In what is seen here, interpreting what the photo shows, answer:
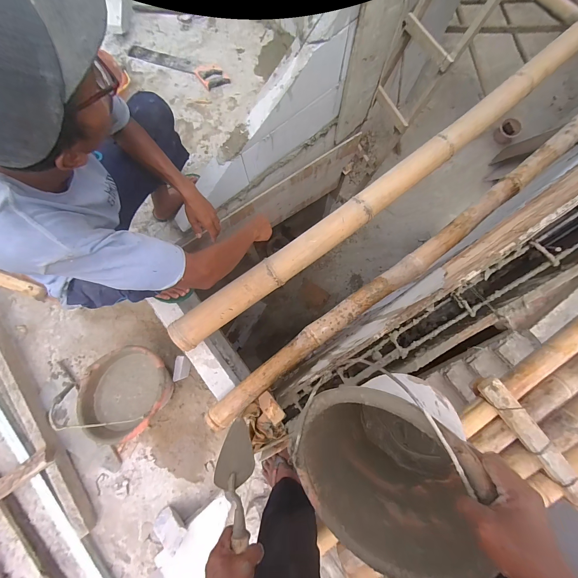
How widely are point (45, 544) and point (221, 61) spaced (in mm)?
1994

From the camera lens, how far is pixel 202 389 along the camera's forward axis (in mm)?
1073

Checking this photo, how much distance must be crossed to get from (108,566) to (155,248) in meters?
1.127

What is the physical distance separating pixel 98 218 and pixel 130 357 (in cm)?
53.6

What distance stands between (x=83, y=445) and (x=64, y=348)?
0.368 meters

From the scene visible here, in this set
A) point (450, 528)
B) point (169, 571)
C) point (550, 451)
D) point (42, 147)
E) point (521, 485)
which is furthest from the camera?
point (169, 571)

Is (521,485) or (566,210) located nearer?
(521,485)

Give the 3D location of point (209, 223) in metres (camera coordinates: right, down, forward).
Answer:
(-0.238, -0.196, 0.845)

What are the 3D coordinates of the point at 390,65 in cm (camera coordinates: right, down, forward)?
(63.0, -138.4, 173.9)

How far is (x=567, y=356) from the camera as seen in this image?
2.630 feet

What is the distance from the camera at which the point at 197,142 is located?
122.9cm

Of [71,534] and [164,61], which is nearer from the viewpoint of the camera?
[71,534]

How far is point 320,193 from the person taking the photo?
1.596 metres

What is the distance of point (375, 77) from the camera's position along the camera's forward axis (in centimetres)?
109.5

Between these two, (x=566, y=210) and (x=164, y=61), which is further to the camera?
(x=164, y=61)

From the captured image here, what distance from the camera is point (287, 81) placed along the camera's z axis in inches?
34.19

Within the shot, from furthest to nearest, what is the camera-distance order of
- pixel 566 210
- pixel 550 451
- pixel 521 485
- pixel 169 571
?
pixel 169 571 → pixel 550 451 → pixel 566 210 → pixel 521 485

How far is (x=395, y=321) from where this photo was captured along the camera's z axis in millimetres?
638

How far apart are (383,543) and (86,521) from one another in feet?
3.483

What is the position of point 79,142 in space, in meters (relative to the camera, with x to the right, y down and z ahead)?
(-0.283, -0.198, 0.379)

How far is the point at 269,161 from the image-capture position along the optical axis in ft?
3.711

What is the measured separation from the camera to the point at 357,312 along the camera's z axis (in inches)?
34.52

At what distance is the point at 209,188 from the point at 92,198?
1.739 ft
